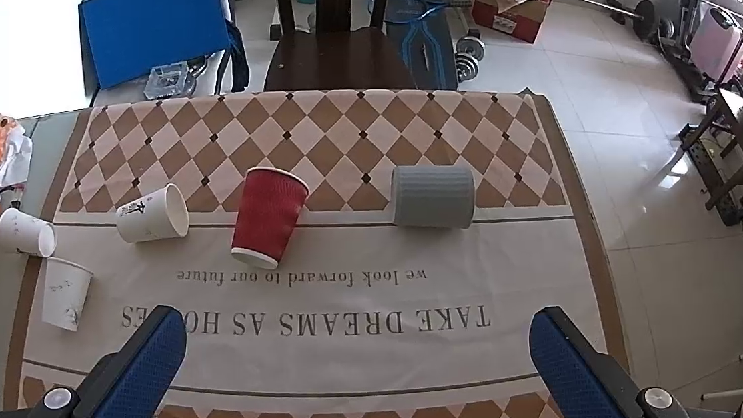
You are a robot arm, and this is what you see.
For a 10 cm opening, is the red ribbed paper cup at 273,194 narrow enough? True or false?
true
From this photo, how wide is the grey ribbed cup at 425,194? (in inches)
4.1 in, roughly.
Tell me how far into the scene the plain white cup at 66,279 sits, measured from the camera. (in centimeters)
Estimated at 42.5 cm.
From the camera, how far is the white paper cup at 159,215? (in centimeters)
About 48.1 cm from the camera.
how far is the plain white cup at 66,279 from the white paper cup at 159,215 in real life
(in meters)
About 0.159 m, straight-line.
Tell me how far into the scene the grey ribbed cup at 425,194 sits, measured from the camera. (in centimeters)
Depth: 49.9 cm.
